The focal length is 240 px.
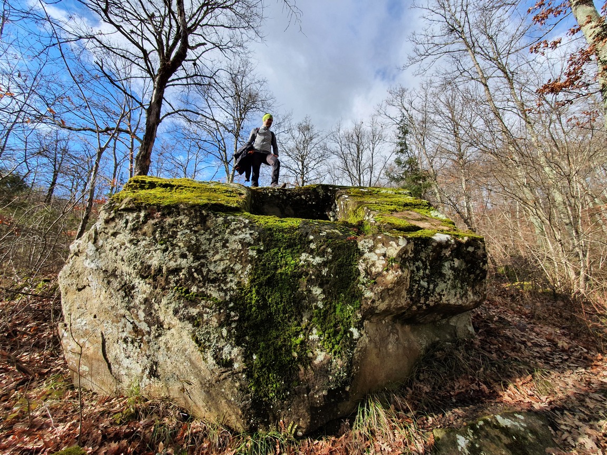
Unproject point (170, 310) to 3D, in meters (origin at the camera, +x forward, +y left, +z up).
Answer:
(2.25, 1.26, -0.79)

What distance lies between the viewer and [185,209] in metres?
2.62

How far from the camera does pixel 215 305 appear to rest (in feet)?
7.35

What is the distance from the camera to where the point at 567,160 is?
15.2 ft

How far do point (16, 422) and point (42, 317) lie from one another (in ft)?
6.67

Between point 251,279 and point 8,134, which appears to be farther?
point 8,134

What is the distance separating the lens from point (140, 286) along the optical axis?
2350 mm

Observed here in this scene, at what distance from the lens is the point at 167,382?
87.5 inches

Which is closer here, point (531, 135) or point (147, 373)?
point (147, 373)

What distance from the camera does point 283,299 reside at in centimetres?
235

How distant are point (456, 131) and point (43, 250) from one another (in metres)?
11.9

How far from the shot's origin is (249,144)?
5.26 metres

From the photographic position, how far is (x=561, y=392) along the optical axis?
2.63 m

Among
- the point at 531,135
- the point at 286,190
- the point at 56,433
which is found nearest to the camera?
the point at 56,433

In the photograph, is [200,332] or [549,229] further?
[549,229]

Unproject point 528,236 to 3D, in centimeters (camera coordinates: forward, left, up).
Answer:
(689, -659, -25)

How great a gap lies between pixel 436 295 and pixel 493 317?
7.23 ft

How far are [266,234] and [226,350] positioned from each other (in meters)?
1.18

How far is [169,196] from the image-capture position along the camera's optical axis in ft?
9.48

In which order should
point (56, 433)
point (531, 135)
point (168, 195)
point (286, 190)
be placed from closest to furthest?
point (56, 433) < point (168, 195) < point (286, 190) < point (531, 135)

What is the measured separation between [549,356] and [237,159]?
6.17 metres

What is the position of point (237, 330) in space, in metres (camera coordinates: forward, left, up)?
(2.20, 0.62, -0.97)

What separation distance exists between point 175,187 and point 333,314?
2708mm
